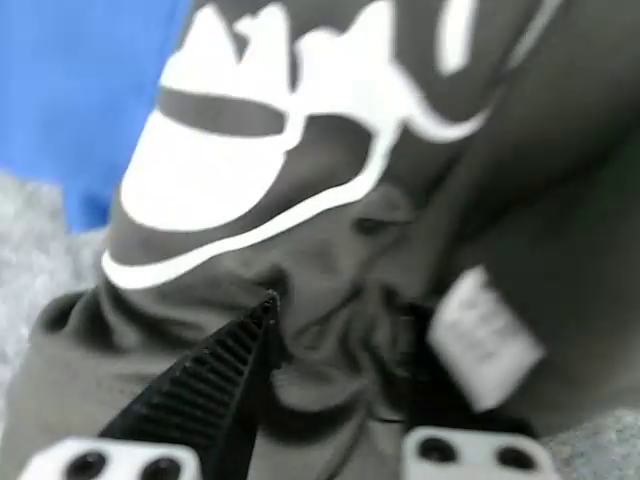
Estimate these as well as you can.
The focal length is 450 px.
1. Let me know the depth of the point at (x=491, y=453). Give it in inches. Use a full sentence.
The camera's distance to the point at (x=491, y=453) comes out to 2.9 in.
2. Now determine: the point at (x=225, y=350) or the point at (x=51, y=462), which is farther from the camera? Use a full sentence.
Of the point at (x=225, y=350) and the point at (x=51, y=462), the one farther from the camera is the point at (x=225, y=350).
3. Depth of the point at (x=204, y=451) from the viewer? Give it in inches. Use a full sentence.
The camera sees the point at (x=204, y=451) at a depth of 3.0 in.
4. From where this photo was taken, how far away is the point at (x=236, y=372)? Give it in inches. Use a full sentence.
The point at (x=236, y=372) has a depth from the camera of 3.9 in.
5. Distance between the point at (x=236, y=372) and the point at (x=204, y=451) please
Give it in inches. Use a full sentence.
The segment joining the point at (x=236, y=372) and the point at (x=204, y=451) has a length of 0.9 in.
